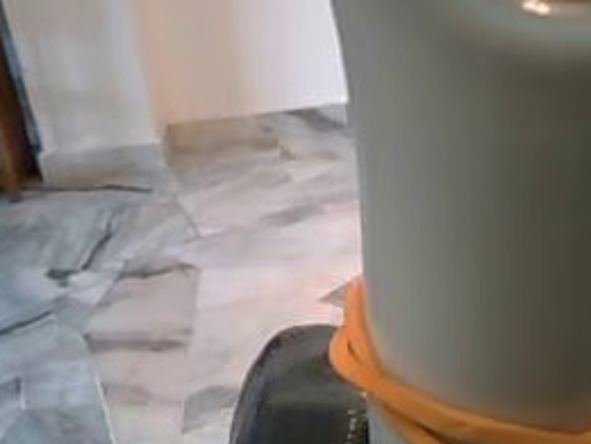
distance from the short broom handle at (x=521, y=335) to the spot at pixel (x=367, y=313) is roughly 1.4 centimetres
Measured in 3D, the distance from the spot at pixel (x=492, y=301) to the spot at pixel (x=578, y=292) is 0.5 centimetres.
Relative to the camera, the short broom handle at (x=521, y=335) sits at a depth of 5.7 centimetres.
